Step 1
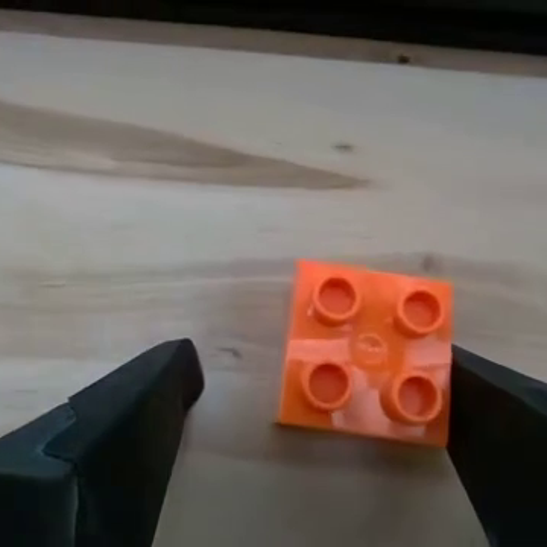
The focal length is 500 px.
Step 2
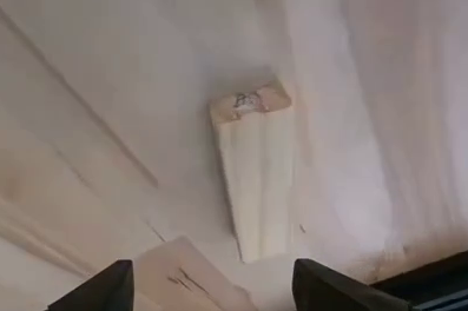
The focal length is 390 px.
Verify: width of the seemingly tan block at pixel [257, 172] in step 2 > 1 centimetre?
Yes

